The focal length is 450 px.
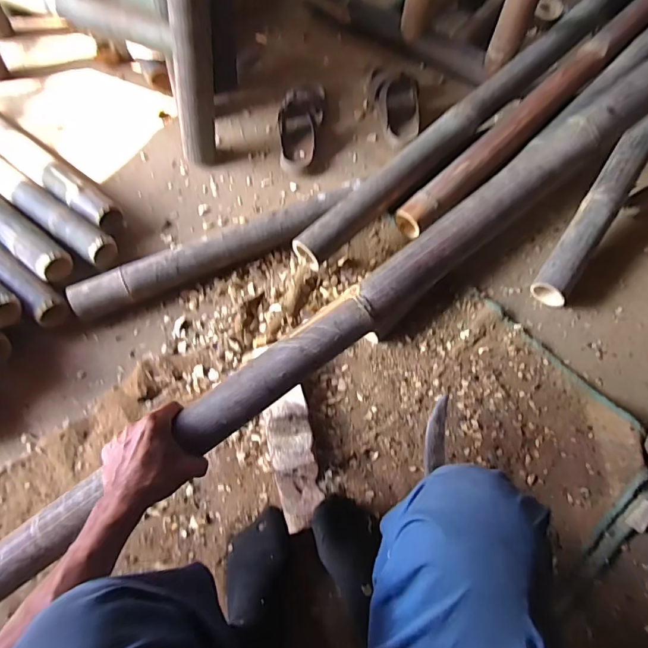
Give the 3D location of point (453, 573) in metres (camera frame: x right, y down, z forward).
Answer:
(0.088, 0.171, 0.307)

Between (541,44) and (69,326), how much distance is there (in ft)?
3.610

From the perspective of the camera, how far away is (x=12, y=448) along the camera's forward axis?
751 mm

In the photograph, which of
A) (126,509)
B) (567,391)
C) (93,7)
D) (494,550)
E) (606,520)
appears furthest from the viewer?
(93,7)

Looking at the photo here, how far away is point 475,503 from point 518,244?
0.735 m

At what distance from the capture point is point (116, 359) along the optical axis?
2.723 ft

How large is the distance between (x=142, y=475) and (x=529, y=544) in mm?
384

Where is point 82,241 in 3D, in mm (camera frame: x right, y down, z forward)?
(-453, -155, 845)

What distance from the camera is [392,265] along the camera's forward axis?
57.5 centimetres

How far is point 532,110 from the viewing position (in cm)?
92.8

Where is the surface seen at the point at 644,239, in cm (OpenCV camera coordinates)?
(66.1, -17.4, 92.9)

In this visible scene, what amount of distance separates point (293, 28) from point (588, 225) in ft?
3.009

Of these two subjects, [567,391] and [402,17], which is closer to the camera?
[567,391]

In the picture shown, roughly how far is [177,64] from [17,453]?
0.749 meters

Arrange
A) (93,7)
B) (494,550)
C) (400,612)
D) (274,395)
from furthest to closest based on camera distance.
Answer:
(93,7), (274,395), (400,612), (494,550)

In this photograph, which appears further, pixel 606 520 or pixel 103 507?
pixel 606 520

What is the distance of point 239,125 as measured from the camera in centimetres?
107.3

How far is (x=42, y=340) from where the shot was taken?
0.806 m

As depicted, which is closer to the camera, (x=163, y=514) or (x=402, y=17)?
(x=163, y=514)

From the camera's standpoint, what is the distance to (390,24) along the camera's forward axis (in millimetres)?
1142

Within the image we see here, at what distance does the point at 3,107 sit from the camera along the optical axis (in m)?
1.083

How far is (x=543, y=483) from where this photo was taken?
2.435 ft

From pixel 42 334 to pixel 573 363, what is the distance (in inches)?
38.33
